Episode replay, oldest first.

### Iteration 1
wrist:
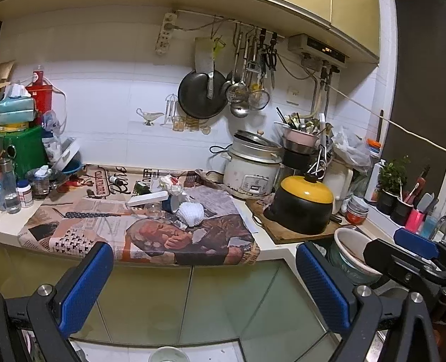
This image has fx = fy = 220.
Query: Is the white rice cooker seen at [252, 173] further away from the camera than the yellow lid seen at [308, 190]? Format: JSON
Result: {"answer": true}
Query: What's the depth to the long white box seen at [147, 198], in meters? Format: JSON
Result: {"answer_m": 0.740}
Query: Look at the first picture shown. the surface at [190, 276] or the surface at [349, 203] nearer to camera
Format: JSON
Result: {"answer": "surface at [190, 276]"}
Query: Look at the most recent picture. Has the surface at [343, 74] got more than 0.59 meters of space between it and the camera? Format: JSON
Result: {"answer": true}

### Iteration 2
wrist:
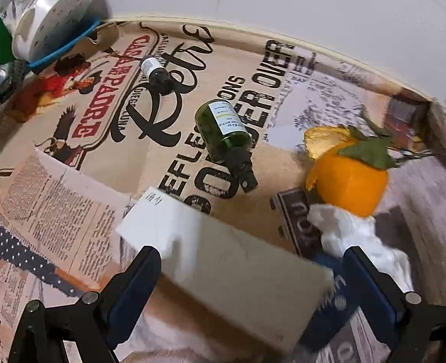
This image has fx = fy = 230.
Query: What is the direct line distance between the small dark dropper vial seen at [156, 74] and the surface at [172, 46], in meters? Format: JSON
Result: {"answer_m": 0.121}
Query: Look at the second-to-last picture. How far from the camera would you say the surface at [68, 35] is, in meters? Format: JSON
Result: {"answer_m": 0.662}
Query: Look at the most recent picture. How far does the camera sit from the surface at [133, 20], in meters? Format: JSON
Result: {"answer_m": 0.336}
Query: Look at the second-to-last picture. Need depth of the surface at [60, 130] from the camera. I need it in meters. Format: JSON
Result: {"answer_m": 0.828}
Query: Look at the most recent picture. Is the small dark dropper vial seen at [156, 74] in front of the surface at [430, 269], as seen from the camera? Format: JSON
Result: {"answer": false}
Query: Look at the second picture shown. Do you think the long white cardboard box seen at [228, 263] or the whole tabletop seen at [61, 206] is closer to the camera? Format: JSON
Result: {"answer": "long white cardboard box"}
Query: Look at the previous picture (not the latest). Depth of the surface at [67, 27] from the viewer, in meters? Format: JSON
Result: {"answer_m": 0.639}
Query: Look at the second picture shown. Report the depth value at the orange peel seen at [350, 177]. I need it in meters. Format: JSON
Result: {"answer_m": 0.132}
